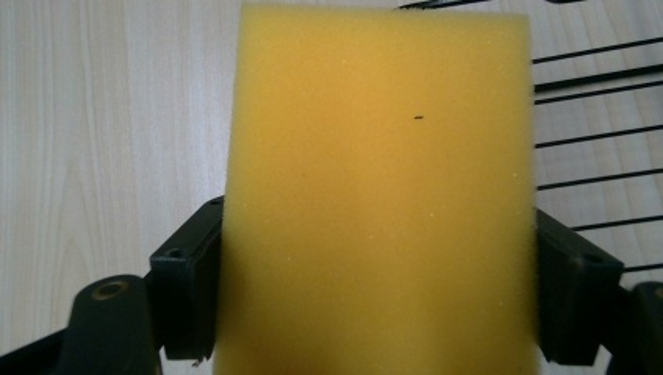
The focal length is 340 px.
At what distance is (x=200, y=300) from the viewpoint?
0.07 meters

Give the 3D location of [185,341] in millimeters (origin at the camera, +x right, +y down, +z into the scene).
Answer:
(-29, 30, 66)

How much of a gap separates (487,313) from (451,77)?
0.05 m

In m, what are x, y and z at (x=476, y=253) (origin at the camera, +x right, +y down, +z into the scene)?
(0.030, 0.014, 0.070)

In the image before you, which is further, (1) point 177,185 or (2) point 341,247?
(1) point 177,185

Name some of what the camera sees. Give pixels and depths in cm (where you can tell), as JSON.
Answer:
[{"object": "sponge", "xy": [379, 194], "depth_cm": 7.0}, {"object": "black wire rack", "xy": [594, 117]}]

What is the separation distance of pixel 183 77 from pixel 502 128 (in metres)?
0.18

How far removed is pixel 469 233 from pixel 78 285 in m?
0.20

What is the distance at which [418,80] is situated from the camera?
2.82 inches

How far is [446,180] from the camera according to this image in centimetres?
7.0

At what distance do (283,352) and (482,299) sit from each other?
0.04m

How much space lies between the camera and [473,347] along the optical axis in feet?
0.23

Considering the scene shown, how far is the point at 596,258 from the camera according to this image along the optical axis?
0.06m

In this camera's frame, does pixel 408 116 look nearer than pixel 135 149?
Yes

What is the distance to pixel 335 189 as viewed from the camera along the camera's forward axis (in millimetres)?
70

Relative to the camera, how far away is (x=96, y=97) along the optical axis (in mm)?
196

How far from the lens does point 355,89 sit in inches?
2.81
